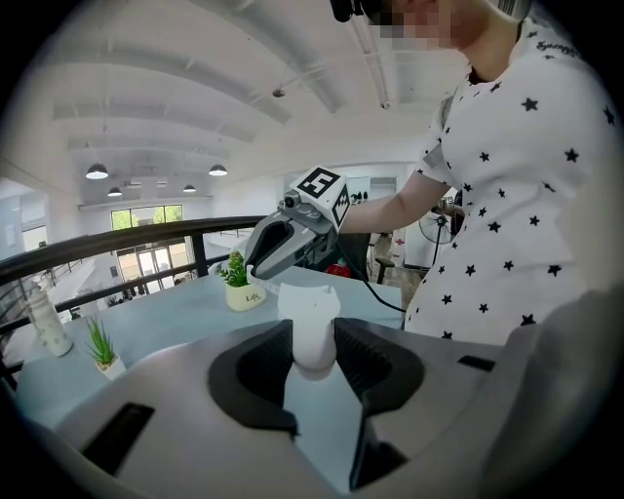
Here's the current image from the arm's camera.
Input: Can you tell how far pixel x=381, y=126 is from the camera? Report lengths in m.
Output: approximately 2.509 metres
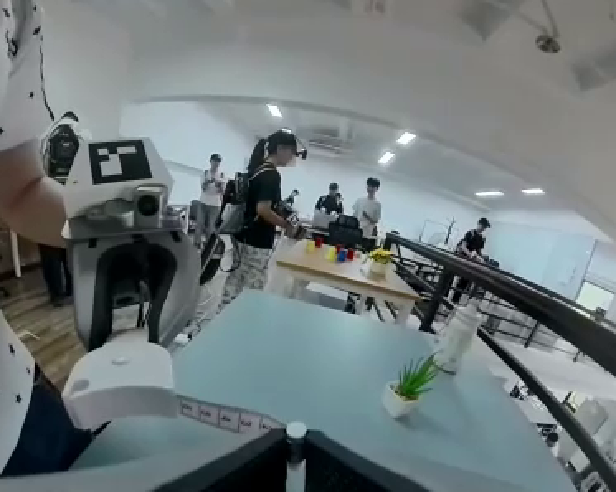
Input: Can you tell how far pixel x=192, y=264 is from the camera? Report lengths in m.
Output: approximately 0.193 metres
